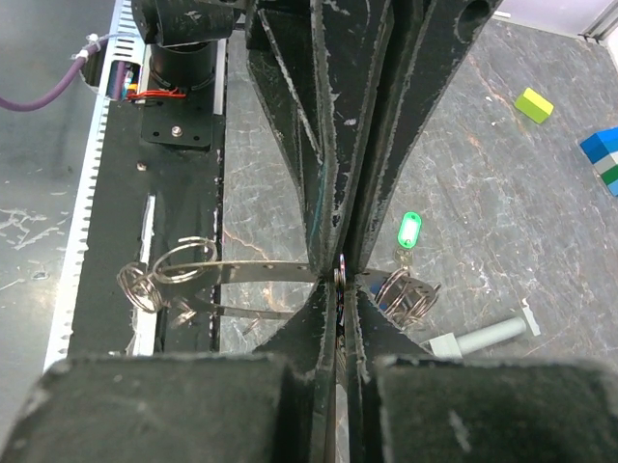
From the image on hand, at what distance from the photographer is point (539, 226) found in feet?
1.738

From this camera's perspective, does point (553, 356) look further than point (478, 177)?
No

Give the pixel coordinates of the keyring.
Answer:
(409, 296)

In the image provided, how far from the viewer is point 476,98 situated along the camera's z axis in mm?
603

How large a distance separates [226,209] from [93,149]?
14.2 centimetres

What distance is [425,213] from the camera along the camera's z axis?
497 mm

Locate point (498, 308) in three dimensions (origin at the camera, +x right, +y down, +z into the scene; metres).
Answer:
(0.221, 0.089, 0.465)

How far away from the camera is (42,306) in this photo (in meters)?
0.366

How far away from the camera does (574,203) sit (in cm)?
56.3

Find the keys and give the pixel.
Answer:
[239,273]

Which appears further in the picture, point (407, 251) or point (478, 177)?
point (478, 177)

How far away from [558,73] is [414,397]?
0.823 metres

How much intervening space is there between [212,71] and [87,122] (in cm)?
14.3

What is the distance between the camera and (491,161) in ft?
1.828

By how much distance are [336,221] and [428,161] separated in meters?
0.448

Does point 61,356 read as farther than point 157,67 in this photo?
No

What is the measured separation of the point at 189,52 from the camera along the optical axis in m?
0.433

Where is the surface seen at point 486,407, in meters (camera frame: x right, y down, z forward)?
(0.014, 0.013, 0.031)

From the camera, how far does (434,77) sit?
97 millimetres
